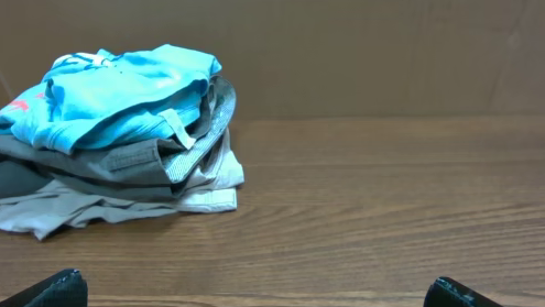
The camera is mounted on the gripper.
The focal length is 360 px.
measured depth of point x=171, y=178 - 34 centimetres
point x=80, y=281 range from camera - 9 centimetres
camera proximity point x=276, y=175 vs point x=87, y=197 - point x=87, y=197
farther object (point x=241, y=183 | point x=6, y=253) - point x=241, y=183
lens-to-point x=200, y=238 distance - 36 centimetres
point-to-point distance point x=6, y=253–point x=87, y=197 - 9 centimetres
